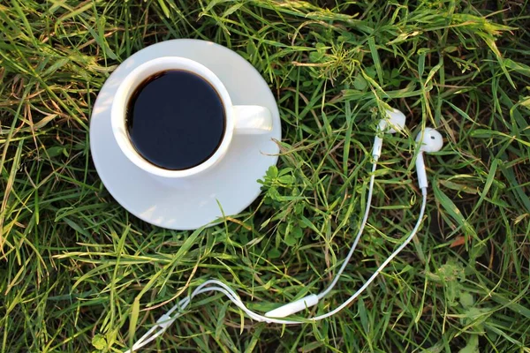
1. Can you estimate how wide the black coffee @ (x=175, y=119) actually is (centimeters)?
6.2 centimetres.
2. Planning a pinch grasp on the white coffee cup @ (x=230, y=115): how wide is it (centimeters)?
7.0 centimetres.
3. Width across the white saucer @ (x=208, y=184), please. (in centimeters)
12.2 centimetres.
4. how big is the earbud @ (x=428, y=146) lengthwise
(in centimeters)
4.1 centimetres.
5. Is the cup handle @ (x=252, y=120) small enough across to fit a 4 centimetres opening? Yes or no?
Yes.
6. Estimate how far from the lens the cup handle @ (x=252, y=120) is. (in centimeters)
46.4 centimetres.
